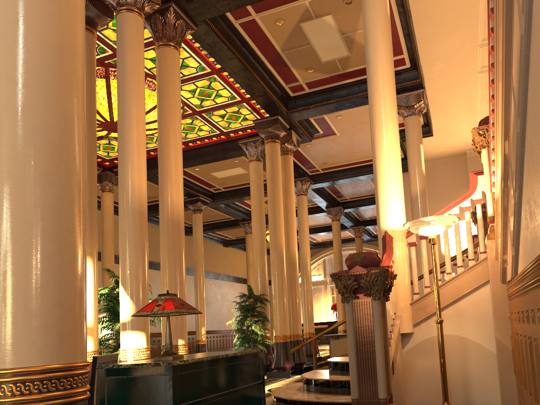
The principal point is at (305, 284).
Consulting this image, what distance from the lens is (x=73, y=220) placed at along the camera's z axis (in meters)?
1.78

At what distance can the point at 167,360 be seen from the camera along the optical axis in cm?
275

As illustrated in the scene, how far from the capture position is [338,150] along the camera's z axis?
13.5 m

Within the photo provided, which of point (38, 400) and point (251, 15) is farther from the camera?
point (251, 15)

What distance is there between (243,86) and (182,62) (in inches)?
47.8

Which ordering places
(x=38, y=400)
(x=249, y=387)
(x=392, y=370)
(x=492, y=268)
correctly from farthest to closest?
(x=492, y=268) > (x=392, y=370) > (x=249, y=387) > (x=38, y=400)

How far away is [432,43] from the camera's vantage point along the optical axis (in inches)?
348

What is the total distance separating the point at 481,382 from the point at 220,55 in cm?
688

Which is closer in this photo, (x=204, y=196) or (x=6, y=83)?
(x=6, y=83)

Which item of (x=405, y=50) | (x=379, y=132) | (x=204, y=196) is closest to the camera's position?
(x=379, y=132)

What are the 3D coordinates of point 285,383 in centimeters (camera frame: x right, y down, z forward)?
(-37, 192, 892)

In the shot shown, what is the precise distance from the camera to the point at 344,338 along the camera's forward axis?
1335 centimetres

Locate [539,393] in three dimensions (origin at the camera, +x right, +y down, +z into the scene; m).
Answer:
(1.57, 0.73, 3.07)

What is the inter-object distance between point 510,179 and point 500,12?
1185mm

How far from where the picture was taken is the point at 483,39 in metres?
8.82

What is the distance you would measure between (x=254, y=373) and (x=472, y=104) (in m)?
10.4

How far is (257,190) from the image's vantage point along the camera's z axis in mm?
11523

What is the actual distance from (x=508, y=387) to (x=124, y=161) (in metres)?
5.33

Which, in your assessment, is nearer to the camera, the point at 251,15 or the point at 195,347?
the point at 251,15

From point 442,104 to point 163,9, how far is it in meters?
7.17

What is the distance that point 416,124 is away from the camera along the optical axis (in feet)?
32.1

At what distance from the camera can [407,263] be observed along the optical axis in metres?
5.47

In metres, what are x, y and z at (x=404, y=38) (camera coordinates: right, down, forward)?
(1.74, -4.50, 8.40)
